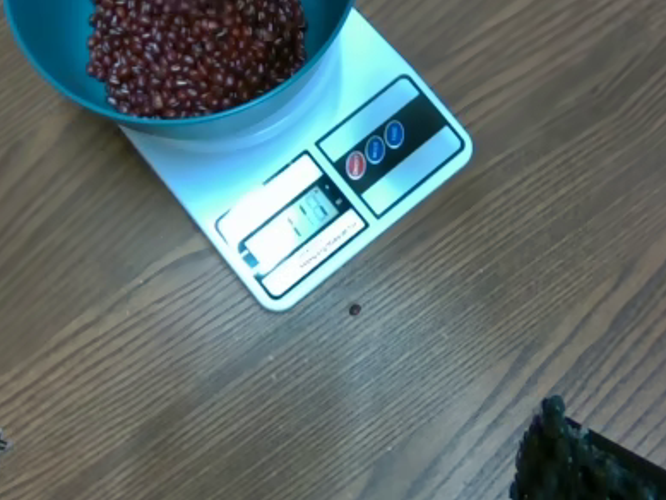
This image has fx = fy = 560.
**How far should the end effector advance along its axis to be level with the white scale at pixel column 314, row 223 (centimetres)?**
21.1 cm more.

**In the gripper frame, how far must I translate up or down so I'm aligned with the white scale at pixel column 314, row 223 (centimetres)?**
Go 5.4 cm down.

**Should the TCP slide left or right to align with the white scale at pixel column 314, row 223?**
For the white scale at pixel column 314, row 223, it's right.

